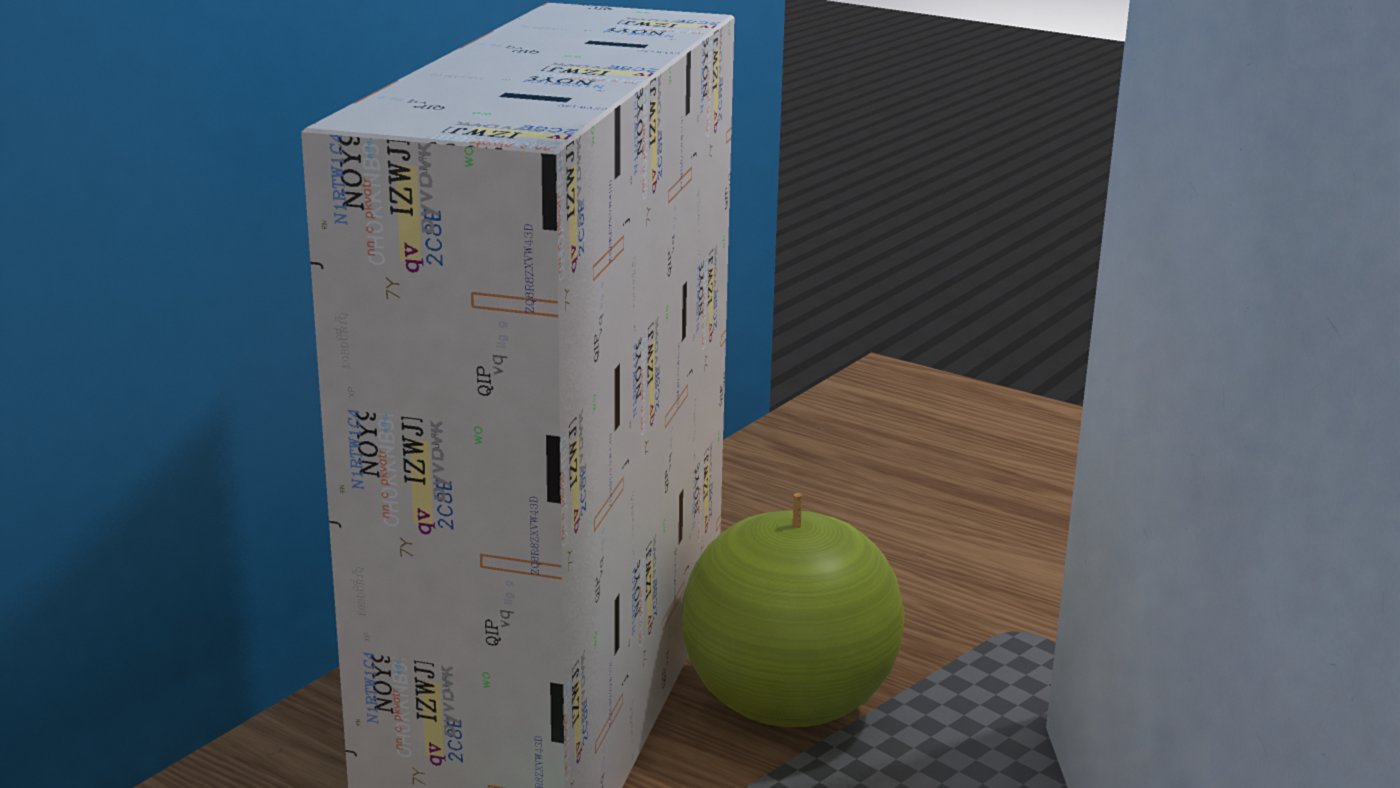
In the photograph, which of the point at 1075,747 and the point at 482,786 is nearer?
the point at 482,786

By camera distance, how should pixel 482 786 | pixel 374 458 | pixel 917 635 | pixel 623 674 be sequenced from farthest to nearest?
pixel 917 635
pixel 623 674
pixel 482 786
pixel 374 458

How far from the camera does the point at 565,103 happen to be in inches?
16.03

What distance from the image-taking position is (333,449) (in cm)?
41.1

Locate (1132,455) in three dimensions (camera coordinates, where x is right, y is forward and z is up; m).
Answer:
(0.108, 0.431, -0.015)

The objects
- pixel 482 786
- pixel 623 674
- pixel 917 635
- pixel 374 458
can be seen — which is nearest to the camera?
pixel 374 458

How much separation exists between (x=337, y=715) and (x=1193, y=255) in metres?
0.291

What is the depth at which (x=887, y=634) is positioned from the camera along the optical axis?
49.9 centimetres

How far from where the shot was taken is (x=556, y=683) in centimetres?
42.0

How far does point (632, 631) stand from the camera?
0.480 metres

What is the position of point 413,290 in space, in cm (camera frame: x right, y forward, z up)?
(-6.4, 38.9, 2.3)

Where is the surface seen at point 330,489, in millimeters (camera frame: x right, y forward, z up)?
(-89, 415, -23)

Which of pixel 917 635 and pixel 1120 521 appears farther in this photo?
pixel 917 635

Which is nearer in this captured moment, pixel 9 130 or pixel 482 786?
pixel 482 786

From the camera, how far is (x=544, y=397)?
0.391 m

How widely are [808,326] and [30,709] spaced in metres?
2.245

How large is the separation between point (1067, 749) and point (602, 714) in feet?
0.450

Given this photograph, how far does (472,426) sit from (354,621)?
0.216 ft

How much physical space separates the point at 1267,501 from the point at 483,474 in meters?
0.174

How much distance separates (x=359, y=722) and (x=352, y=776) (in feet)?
0.057

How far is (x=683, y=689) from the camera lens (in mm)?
542

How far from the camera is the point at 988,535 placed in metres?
0.643

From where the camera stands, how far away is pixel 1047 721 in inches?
20.49
